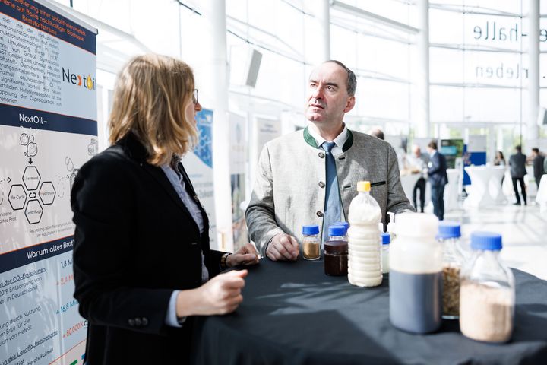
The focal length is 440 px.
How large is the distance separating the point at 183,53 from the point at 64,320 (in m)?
4.33

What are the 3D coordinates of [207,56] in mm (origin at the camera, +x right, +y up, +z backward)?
(-761, 1439, -4984)

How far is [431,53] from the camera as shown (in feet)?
47.7

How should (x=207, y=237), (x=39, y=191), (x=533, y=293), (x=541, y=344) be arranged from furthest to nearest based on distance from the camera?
(x=39, y=191) > (x=207, y=237) > (x=533, y=293) > (x=541, y=344)

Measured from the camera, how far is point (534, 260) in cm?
538

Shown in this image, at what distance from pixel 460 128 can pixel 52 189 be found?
15061 millimetres

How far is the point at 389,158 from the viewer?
2168 millimetres

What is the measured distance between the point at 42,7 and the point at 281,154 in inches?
50.4

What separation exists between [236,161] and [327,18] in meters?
5.49

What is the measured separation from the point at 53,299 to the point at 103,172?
1.24 m

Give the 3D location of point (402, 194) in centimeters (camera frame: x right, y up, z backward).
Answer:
(62, -6, -211)

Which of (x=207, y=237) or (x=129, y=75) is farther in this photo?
(x=207, y=237)

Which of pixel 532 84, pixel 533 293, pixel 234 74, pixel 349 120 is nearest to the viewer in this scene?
pixel 533 293

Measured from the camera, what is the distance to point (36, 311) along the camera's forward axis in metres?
1.89

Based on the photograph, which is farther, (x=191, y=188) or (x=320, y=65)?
(x=320, y=65)

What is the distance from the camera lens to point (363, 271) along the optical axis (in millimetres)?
1232

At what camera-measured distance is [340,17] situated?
38.4 ft

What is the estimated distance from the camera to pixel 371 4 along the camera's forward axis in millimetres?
12594

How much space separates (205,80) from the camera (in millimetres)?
4957

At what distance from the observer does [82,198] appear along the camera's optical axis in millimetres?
1065

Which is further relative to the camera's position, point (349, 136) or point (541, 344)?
point (349, 136)

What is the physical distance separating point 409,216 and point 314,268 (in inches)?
25.7

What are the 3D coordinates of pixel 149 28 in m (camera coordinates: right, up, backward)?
(-1.43, 1.78, -5.03)
